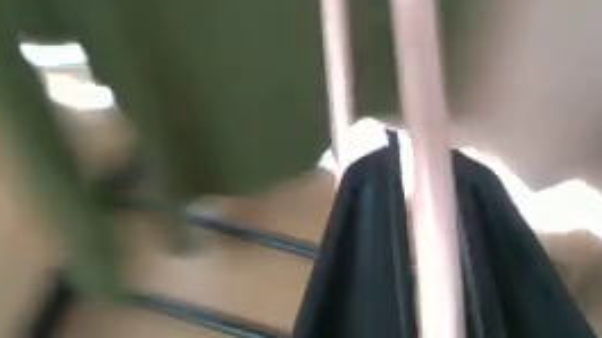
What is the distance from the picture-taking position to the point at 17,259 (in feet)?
3.88

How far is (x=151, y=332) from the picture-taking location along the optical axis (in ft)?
3.72

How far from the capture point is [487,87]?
1.21 meters

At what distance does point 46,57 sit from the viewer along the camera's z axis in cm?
58.0

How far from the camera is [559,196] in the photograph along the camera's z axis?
127.2cm

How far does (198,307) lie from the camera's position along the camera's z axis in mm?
1143

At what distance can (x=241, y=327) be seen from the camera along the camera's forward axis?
3.698 ft
